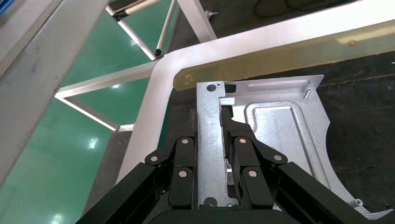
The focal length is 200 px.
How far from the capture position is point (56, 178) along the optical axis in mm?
846

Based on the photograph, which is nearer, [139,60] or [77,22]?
[77,22]

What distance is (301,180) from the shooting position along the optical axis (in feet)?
0.300

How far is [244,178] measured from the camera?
0.297 feet

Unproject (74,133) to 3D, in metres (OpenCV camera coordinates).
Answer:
(-0.562, 0.088, 0.922)

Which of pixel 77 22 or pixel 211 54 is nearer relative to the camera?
pixel 77 22

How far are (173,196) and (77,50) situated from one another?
15.1cm

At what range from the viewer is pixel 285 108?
0.203 m

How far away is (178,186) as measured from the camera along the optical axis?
88 mm

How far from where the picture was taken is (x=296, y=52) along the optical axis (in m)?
0.245

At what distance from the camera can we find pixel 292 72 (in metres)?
0.233

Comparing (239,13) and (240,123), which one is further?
(239,13)

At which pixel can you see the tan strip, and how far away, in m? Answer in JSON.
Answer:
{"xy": [279, 61], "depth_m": 0.249}

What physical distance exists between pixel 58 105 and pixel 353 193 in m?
1.026

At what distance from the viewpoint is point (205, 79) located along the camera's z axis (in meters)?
0.289

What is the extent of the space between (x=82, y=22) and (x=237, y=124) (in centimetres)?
15.8

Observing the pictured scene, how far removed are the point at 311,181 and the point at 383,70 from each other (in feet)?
0.580

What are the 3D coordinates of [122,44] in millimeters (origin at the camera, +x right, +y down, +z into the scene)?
(-409, -382, 1103)
